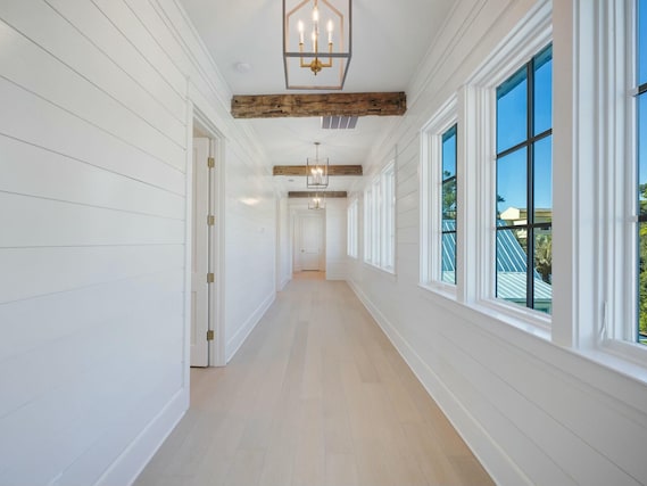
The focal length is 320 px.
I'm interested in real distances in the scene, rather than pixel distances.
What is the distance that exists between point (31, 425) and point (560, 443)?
1864mm

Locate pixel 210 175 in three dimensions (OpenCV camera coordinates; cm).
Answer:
(-109, -65, 309)

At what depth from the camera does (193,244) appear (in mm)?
3061

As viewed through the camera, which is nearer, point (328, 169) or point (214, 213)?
point (214, 213)

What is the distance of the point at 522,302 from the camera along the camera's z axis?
1736 mm

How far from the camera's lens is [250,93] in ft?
10.9

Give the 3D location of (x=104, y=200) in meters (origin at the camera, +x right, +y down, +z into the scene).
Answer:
(-0.94, -0.18, 1.34)

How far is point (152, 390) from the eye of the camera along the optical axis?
72.2 inches

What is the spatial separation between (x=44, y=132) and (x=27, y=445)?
3.32 ft

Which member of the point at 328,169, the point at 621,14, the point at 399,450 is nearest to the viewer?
the point at 621,14

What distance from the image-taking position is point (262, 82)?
10.2 feet

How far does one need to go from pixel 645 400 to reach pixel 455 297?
4.50 ft

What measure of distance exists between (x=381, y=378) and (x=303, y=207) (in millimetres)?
8863

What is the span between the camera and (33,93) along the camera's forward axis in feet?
3.25

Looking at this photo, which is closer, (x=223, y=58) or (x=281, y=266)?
(x=223, y=58)

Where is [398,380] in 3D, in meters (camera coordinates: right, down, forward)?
(0.64, 1.19, 2.85)

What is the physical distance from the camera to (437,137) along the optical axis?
2884 millimetres

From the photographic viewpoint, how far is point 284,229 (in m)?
9.17

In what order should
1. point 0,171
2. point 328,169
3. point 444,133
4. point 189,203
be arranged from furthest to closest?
1. point 328,169
2. point 444,133
3. point 189,203
4. point 0,171

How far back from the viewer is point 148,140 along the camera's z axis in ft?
5.65

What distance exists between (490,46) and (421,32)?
83cm

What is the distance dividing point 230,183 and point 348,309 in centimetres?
341
